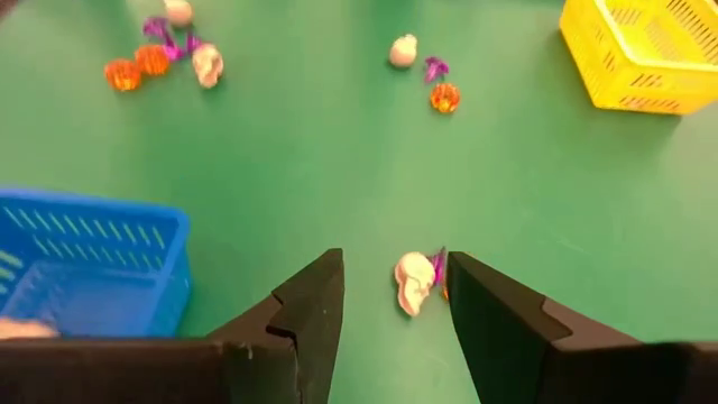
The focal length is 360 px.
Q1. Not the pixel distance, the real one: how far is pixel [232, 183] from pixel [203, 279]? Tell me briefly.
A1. The straight-line distance between pixel [232, 183] and pixel [203, 279] is 0.068 m.

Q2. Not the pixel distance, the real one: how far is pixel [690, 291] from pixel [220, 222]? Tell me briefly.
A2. The straight-line distance between pixel [690, 291] and pixel [220, 222] is 0.310 m.

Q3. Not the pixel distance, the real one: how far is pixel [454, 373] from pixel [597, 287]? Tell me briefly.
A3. The straight-line distance between pixel [454, 373] and pixel [597, 287] is 0.113 m.

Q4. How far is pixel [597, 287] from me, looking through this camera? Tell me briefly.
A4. Pixel [597, 287] appears at a camera distance of 0.231 m.

